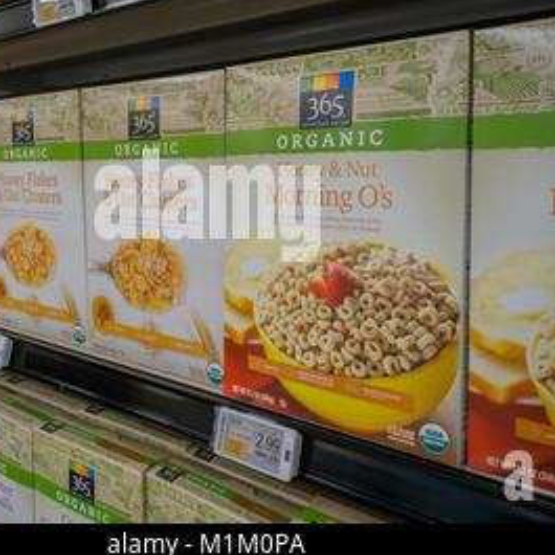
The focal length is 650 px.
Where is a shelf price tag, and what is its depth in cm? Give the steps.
Pixel: (258, 442)
Edge pixels: (214, 422), (298, 463)
Size in the image = √((298 - 214)² + (463 - 422)²) = 93 px
True size ≈ 7.0 cm
Depth = focal length × true size / size in the image = 650 × 7.0 / 93 = 48.9 cm
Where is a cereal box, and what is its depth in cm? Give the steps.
Pixel: (367, 246)
Edge pixels: (350, 49), (354, 434)
Size in the image = √((354 - 350)² + (434 - 49)²) = 385 px
True size ≈ 25.5 cm
Depth = focal length × true size / size in the image = 650 × 25.5 / 385 = 43.1 cm
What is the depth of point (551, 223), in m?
0.364
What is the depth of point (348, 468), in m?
0.462
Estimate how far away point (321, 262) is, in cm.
44.5
